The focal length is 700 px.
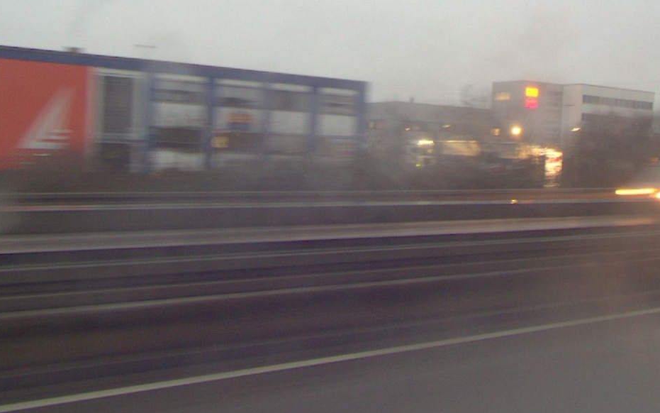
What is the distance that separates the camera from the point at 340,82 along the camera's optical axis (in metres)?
51.2

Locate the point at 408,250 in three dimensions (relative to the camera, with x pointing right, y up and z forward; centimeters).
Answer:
(81, -43, 728)

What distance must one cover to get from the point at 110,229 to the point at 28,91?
39.4 meters

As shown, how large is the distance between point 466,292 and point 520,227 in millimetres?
2215

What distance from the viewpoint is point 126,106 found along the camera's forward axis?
1732 inches

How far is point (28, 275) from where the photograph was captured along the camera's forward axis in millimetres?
5301

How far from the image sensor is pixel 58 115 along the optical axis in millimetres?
42101

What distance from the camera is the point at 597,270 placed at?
9.14 metres

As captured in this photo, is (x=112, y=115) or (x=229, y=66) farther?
(x=229, y=66)

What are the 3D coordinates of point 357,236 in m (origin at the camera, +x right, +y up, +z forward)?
(0.28, -0.30, 7.24)

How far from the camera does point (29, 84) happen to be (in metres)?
41.1

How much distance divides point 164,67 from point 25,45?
332 inches

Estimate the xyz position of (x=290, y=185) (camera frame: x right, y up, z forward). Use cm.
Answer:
(-125, 64, 2170)

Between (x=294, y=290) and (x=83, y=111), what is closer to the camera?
(x=294, y=290)

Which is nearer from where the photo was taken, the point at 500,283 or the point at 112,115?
the point at 500,283

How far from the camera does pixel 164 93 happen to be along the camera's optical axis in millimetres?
45434

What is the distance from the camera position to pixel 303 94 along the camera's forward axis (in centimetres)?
4991

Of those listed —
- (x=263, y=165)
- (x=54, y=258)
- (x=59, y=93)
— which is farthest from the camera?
(x=59, y=93)

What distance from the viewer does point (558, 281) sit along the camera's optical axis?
8.28m

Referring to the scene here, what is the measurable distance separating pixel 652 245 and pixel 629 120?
2489 centimetres

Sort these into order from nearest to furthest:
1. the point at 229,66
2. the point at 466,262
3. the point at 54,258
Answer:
the point at 54,258 < the point at 466,262 < the point at 229,66

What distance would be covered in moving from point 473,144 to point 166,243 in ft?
195

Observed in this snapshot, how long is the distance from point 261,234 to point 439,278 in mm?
2073
